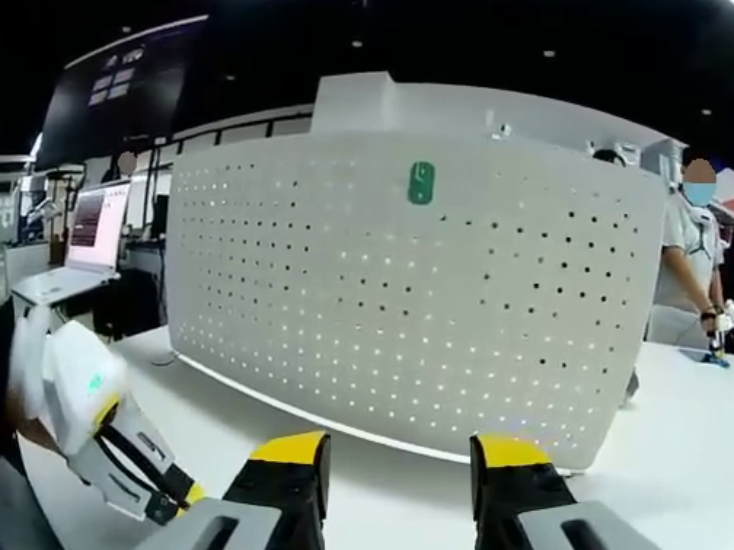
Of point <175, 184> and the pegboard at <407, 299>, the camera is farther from point <175, 184>.
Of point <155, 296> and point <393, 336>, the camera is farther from point <155, 296>.
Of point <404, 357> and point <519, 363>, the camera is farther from point <404, 357>.
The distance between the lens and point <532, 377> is 11.0 inches.
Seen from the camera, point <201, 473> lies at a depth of 9.8 inches.
